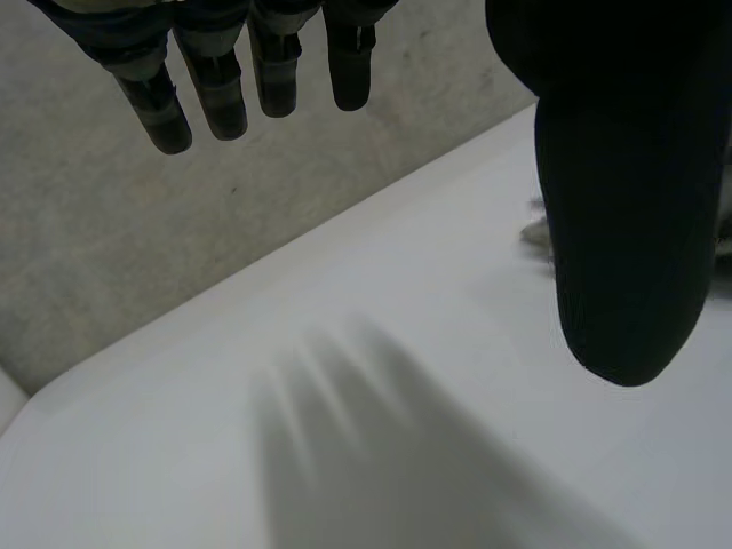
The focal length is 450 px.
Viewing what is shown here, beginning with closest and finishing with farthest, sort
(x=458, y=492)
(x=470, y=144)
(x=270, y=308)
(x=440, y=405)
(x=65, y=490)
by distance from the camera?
(x=458, y=492) < (x=440, y=405) < (x=65, y=490) < (x=270, y=308) < (x=470, y=144)

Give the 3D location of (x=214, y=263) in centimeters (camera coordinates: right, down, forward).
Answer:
(-21.0, -2.0, 61.7)

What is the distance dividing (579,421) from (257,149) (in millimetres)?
528

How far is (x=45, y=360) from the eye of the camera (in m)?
0.57

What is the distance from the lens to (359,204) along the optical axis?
661mm

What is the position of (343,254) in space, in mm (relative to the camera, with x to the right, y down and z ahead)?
(-26, -26, 499)

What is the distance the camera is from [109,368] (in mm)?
511

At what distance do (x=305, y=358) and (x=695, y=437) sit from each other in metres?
0.24

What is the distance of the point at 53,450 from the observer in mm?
387

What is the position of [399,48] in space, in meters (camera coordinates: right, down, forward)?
(0.047, -0.329, 0.639)

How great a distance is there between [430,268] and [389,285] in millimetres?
38

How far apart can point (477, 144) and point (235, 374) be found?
0.49 meters

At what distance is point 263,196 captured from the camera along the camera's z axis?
61.9 cm

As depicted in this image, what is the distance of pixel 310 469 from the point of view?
0.24m

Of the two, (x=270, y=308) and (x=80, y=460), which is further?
(x=270, y=308)

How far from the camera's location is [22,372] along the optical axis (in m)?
0.56

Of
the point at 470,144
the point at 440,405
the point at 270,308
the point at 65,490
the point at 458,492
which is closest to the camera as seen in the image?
the point at 458,492

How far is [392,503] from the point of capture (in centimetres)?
20.0

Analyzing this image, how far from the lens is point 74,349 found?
0.58 m

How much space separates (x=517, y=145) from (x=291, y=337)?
15.25 inches

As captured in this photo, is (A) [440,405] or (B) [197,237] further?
(B) [197,237]

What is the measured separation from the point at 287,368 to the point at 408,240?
7.47 inches
